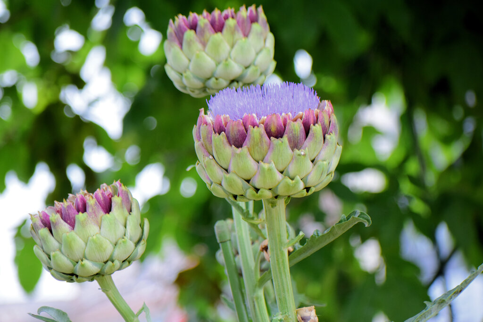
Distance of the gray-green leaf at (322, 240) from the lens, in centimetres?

The depth is 58.0cm.

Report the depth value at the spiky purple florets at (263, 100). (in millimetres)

Estimated at 581mm.

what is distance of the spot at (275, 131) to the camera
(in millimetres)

Roughly 551mm.

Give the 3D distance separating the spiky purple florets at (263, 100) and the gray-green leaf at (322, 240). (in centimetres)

11.8cm

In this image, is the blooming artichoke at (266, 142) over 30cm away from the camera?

yes

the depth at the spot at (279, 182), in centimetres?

55.6cm or so.

